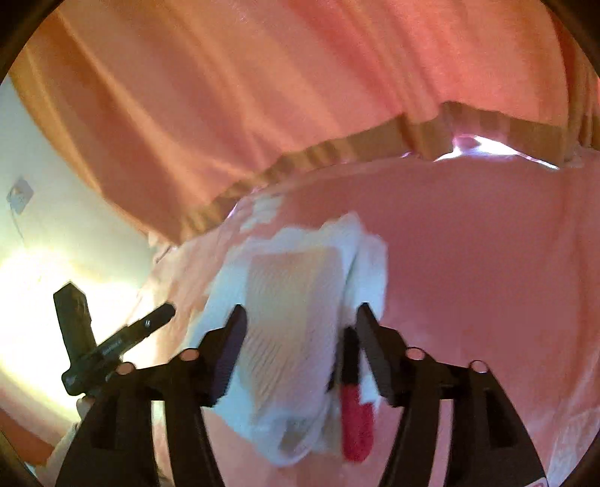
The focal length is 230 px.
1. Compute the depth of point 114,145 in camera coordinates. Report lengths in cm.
roughly 35.7 cm
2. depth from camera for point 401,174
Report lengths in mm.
roughly 293 mm
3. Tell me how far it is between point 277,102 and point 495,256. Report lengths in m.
roughly 0.354 m
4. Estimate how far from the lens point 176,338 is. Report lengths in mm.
roughly 389 mm
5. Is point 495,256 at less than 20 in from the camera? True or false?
true
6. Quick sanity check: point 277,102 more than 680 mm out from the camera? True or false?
false
